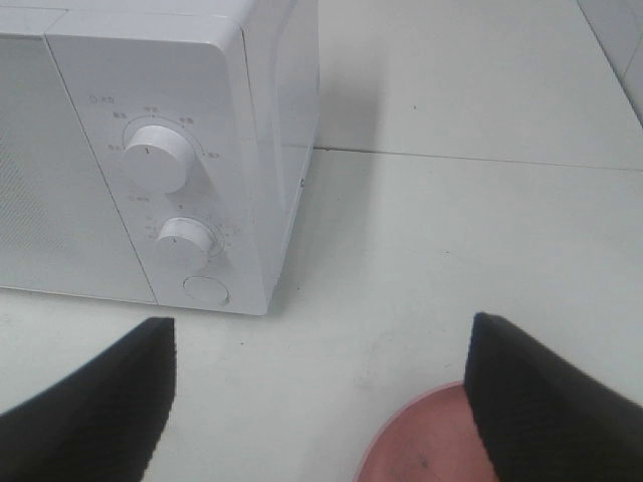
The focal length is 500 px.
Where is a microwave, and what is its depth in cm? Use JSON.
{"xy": [159, 117], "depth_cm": 28.0}
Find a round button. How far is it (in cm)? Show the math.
Pixel: (206, 290)
Edge pixels: (184, 285), (228, 294)
Apparent size = √((228 - 184)² + (294 - 285)²) = 45 px
True size ≈ 3.5 cm
Depth = focal length × true size / apparent size = 500 × 3.5 / 45 = 38.9 cm
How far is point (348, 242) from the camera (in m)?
0.488
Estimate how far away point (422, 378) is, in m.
0.389
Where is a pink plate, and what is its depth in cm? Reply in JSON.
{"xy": [429, 442], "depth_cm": 34.6}
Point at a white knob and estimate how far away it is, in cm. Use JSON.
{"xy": [159, 158], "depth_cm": 28.0}
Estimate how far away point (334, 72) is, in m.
0.711
